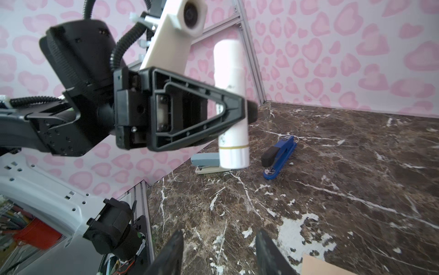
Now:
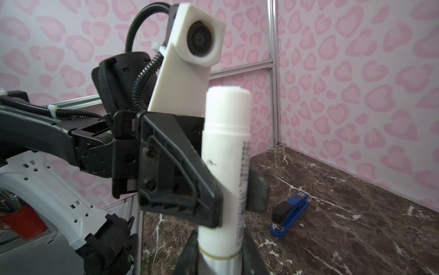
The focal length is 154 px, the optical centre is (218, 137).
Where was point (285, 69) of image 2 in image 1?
[254, 20]
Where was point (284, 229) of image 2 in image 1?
[275, 171]
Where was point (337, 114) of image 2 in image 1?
[311, 52]
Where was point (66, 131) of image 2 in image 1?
[22, 117]
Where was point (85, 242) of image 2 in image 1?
[88, 226]
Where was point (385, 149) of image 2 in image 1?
[361, 72]
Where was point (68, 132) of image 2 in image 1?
[24, 117]
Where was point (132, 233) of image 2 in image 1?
[138, 215]
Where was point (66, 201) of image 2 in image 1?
[59, 193]
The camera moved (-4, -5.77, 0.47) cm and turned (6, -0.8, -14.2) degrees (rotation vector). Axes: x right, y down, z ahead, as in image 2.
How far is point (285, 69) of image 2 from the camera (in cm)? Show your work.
Same point in image 1: (254, 20)
Lens distortion: small, but non-square pixels can throw off triangulation
Depth by eye ≈ 72.5 cm
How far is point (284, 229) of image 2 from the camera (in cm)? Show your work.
Same point in image 1: (275, 171)
Lens distortion: small, but non-square pixels can throw off triangulation
Depth by eye ≈ 40.2 cm
